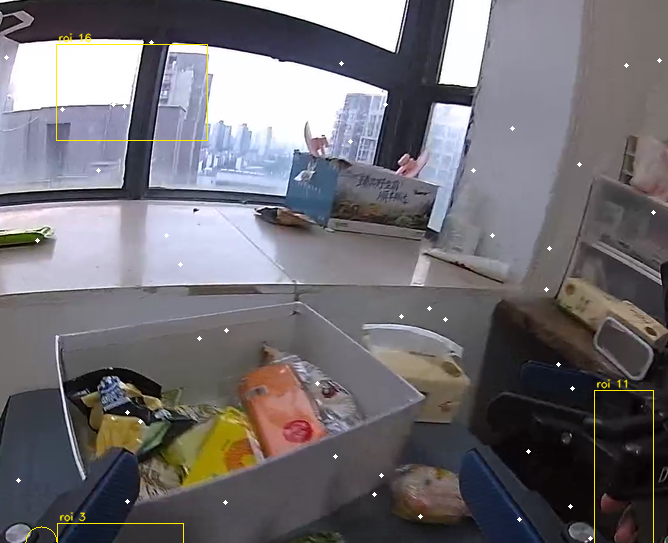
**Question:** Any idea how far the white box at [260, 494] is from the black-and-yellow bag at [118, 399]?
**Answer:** 0.136 metres

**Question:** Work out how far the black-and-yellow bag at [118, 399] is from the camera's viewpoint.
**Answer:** 0.260 metres

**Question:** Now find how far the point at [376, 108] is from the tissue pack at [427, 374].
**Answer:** 0.912 metres

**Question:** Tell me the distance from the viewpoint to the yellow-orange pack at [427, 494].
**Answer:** 0.335 metres

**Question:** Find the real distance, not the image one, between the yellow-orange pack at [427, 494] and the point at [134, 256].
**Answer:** 0.472 metres

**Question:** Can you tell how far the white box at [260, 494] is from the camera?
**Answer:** 0.230 metres

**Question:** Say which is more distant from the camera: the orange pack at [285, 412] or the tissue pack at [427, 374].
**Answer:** the tissue pack

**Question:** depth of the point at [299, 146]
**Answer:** 1.052 metres

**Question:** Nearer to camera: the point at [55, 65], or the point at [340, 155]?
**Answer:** the point at [55, 65]

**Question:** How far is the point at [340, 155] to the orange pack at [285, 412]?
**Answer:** 0.920 metres

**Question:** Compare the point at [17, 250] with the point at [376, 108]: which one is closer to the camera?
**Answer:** the point at [17, 250]

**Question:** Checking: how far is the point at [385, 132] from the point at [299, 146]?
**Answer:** 0.280 metres

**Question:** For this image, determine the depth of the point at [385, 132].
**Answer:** 1.144 metres

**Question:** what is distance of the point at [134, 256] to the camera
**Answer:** 0.488 metres

